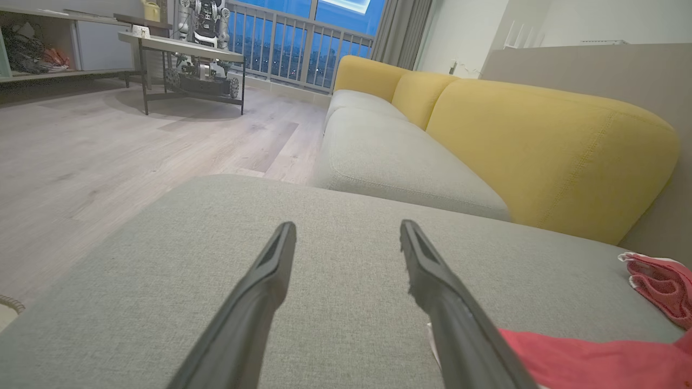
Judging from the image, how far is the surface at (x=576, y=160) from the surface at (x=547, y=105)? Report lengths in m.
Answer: 0.22m
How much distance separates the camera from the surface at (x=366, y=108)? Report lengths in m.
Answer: 1.57m
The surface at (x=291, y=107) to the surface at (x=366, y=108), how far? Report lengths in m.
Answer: 1.46m
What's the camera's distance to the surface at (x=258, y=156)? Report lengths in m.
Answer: 1.47m
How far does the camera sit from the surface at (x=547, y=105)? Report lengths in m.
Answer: 0.78m
